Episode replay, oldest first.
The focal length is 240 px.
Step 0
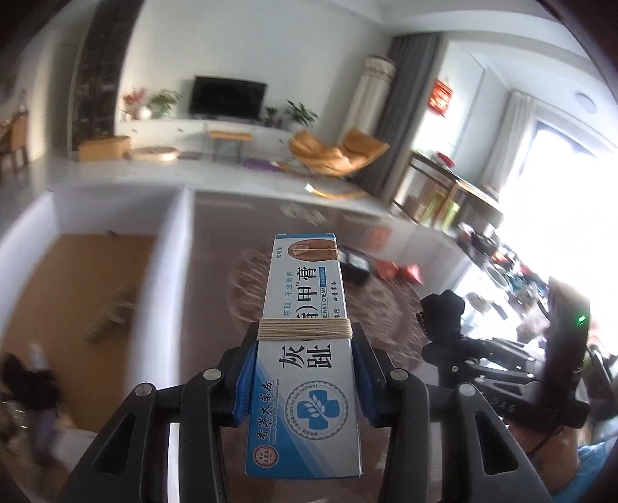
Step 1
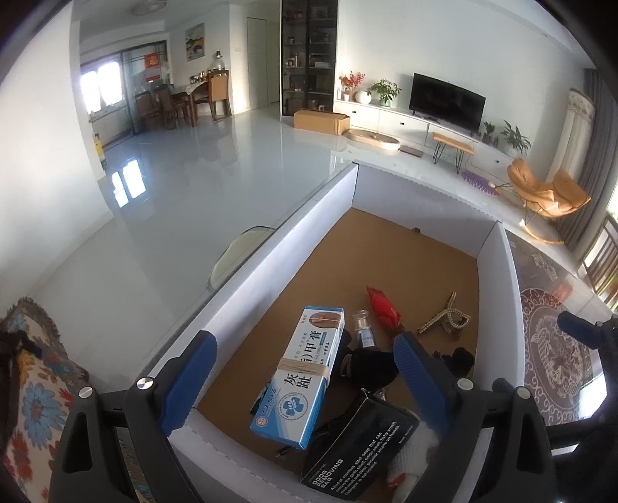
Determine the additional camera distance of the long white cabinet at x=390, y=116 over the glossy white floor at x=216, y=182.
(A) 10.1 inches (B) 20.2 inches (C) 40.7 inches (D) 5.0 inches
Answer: (B)
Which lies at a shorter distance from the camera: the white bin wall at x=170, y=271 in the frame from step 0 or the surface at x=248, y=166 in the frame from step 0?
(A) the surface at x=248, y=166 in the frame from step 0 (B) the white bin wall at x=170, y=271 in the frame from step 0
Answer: (B)
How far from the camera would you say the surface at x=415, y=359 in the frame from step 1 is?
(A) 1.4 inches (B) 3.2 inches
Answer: (B)
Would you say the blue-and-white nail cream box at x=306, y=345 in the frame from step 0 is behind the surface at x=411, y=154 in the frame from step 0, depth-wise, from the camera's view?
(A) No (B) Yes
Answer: (A)
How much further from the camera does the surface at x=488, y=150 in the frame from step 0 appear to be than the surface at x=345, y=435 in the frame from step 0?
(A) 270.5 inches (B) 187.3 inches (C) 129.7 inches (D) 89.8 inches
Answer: (D)
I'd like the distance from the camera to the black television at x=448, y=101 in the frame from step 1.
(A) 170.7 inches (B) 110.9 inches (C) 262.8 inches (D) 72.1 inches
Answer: (D)
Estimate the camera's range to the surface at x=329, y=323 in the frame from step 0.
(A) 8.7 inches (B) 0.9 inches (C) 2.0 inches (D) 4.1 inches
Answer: (D)
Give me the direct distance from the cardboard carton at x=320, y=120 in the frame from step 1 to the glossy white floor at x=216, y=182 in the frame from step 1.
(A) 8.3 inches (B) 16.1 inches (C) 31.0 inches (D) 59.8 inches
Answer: (D)
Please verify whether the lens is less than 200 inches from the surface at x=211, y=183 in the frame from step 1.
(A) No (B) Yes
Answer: (B)
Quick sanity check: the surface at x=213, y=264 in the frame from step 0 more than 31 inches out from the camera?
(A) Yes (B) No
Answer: (B)
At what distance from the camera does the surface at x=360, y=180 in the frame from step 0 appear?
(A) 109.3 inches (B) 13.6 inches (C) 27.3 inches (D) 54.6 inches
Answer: (A)
